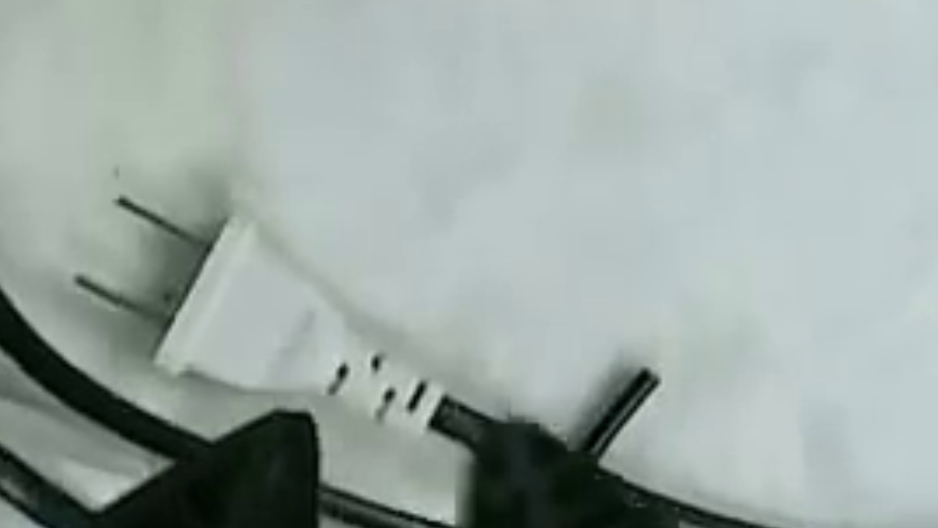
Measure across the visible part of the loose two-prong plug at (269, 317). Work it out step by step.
Actual size ≈ 2.0 cm
Edges: (214, 381), (306, 276)
Size in the image = sqrt((306 - 214)^2 + (381 - 276)^2) = 140 px
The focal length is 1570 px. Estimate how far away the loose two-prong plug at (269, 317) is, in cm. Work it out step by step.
Depth = focal length * actual size / size in the image = 1570 * 2.0 / 140 = 22.4 cm
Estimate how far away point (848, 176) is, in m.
0.227
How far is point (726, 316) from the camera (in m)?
0.232
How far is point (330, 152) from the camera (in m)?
0.227
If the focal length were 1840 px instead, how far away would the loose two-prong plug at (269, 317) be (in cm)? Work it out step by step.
Depth = focal length * actual size / size in the image = 1840 * 2.0 / 140 = 26.3 cm
